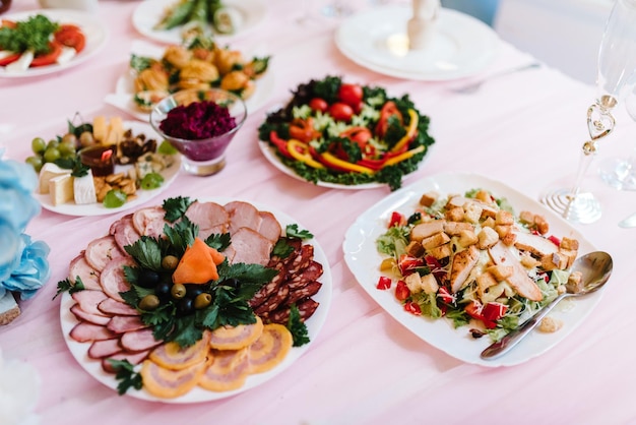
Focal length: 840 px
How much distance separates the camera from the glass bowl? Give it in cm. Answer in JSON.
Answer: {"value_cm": 105.5}
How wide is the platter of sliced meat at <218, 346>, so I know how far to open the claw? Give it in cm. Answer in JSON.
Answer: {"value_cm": 28.3}
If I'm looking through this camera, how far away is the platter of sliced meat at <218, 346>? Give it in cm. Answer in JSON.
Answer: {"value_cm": 84.1}
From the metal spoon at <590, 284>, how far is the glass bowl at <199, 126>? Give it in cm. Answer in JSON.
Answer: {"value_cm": 50.2}
